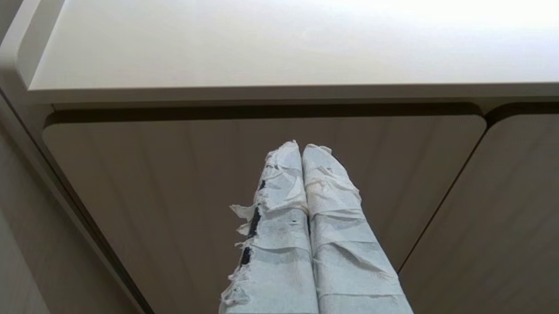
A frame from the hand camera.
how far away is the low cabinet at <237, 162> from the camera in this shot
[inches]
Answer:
17.0in.
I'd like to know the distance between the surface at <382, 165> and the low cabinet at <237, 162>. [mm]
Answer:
146mm.
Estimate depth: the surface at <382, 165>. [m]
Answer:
0.446m.
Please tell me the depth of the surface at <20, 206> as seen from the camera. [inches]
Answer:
17.3in.
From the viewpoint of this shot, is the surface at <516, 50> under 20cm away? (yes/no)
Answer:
No.
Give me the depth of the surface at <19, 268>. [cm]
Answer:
43.1cm.
